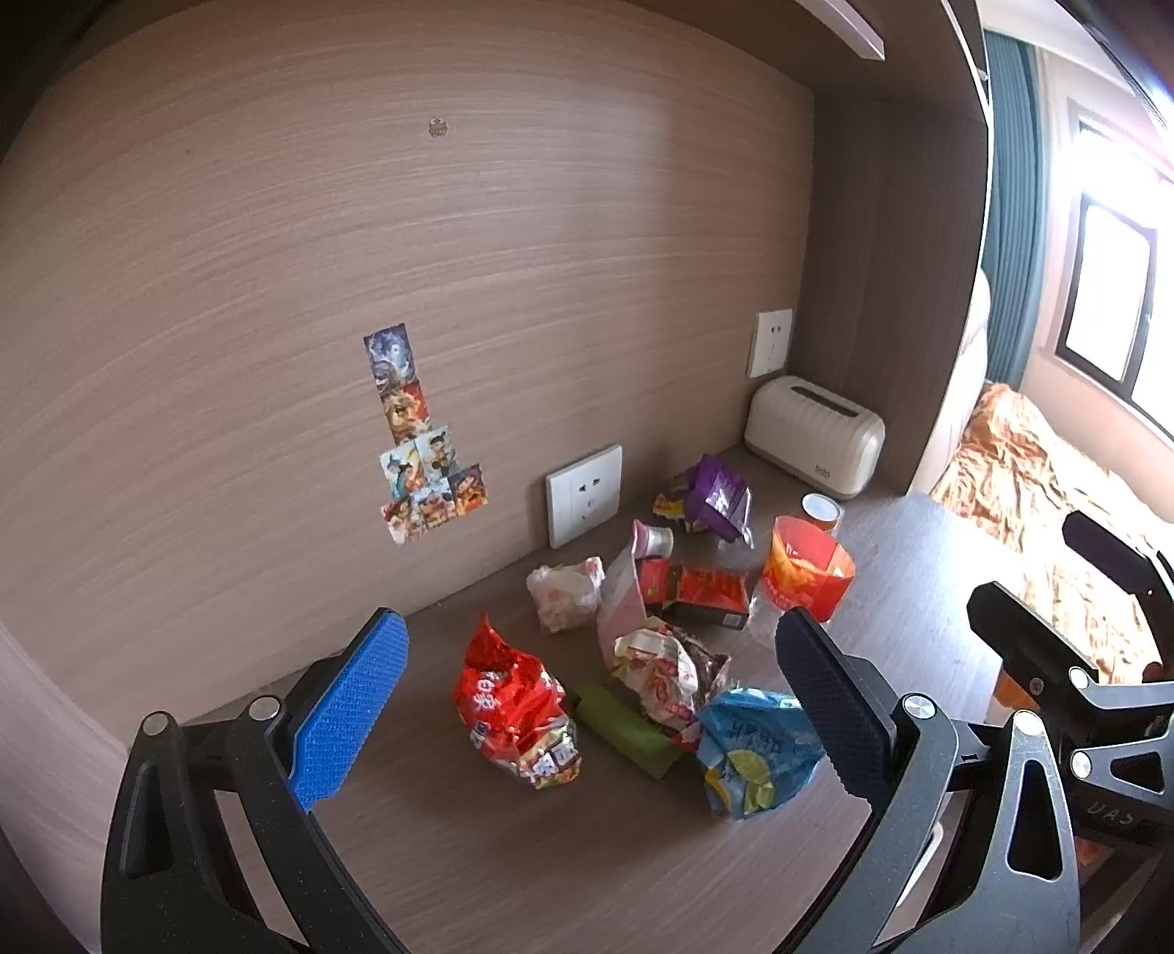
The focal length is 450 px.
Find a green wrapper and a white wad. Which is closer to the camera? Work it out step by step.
Green wrapper: at (624, 734), depth ≈ 26.6 cm
White wad: at (565, 591), depth ≈ 34.8 cm
Depths: 26.6 < 34.8
Closer to the camera: green wrapper
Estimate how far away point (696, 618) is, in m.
0.349
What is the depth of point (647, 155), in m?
0.283
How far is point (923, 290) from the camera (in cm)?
37.6
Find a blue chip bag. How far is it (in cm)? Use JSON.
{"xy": [751, 756], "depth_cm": 21.7}
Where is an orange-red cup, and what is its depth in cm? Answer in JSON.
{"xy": [807, 565], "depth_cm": 28.6}
